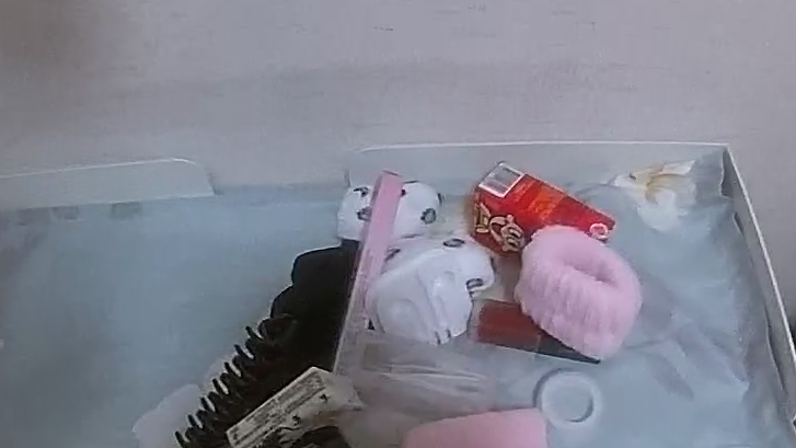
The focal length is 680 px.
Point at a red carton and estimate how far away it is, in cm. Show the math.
Location: (539, 213)
Endpoints: (522, 254), (554, 185)
Span in pixels = √((554 - 522)² + (254 - 185)²) = 76 px
Actual span ≈ 4.5 cm
Depth = focal length × actual span / span in pixels = 680 × 4.5 / 76 = 40.3 cm
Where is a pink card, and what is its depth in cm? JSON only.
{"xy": [362, 266], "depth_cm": 36.9}
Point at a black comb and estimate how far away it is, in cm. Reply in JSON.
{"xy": [232, 397], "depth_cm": 35.5}
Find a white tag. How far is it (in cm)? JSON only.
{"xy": [286, 409], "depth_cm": 32.6}
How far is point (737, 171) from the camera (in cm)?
38.1
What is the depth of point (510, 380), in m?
0.368
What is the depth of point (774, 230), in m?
0.467
